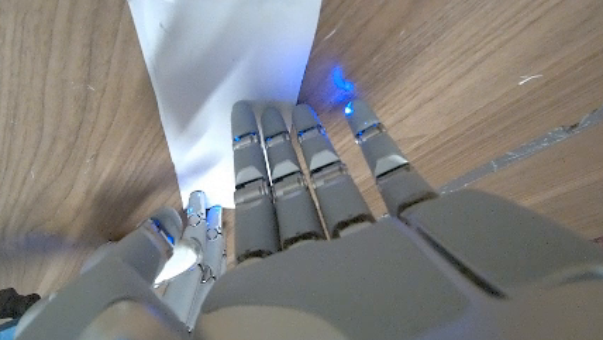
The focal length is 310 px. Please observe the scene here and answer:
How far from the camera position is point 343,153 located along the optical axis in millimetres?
234

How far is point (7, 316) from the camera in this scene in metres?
0.21

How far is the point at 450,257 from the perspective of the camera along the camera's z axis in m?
0.07

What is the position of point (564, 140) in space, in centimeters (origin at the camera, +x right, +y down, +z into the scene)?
(18.1, -2.0, 26.2)

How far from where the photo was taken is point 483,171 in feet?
0.92

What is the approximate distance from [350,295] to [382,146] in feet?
0.20

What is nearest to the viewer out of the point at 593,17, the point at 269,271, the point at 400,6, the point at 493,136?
the point at 269,271

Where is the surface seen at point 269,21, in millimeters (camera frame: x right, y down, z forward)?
(-16, -64, 146)

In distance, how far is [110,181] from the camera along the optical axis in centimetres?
21.8

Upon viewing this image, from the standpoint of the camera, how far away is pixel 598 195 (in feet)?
1.11

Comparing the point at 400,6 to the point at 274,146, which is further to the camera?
the point at 400,6

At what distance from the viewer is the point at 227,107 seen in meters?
0.18

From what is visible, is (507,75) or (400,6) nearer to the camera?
(400,6)

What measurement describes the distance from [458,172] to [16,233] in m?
0.39

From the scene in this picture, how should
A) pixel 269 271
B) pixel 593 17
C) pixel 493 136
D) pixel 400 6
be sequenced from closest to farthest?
pixel 269 271 < pixel 400 6 < pixel 593 17 < pixel 493 136

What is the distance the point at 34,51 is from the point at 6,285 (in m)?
0.37

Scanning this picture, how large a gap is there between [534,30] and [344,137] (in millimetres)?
105

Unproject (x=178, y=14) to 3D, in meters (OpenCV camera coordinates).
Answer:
(-0.056, -0.065, 0.133)

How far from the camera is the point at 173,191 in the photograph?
0.784ft

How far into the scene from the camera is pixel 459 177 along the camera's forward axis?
0.28 meters

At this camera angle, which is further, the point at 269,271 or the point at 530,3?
the point at 530,3

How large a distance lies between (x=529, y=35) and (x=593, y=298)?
6.51 inches

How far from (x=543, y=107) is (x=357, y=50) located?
5.42 inches
